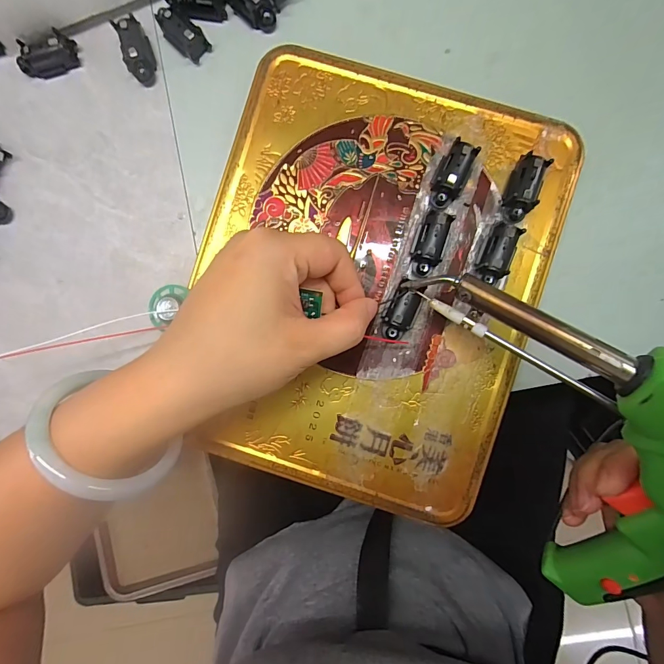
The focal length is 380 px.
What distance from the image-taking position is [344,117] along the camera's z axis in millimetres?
216

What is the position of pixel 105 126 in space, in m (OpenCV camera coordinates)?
(-0.141, -0.128, 0.235)

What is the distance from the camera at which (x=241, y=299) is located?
5.89 inches

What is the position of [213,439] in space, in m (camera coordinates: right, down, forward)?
(-0.068, 0.061, 0.216)

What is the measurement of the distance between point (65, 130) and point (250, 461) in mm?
235

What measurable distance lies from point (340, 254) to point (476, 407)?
4.61 inches

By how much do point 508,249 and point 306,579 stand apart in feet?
0.988

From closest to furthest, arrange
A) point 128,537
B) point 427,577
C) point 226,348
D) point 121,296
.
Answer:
1. point 226,348
2. point 121,296
3. point 427,577
4. point 128,537

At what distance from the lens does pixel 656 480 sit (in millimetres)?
159

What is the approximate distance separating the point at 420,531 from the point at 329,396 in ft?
0.721

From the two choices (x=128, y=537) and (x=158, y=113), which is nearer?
(x=158, y=113)

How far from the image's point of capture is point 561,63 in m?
0.363

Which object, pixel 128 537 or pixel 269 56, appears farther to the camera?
pixel 128 537

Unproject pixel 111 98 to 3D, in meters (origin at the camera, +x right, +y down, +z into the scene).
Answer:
(-0.138, -0.146, 0.235)

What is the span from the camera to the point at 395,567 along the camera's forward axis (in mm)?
316

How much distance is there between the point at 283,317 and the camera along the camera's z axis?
15.6cm

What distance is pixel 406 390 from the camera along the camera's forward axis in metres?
0.213

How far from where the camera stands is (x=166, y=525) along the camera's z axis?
802mm

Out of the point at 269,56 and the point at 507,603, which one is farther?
the point at 507,603

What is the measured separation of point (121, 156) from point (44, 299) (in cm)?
10.1

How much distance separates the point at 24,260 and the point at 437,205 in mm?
254

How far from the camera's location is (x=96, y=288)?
23.5cm

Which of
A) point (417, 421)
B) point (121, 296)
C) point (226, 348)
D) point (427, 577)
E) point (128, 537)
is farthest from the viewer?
point (128, 537)
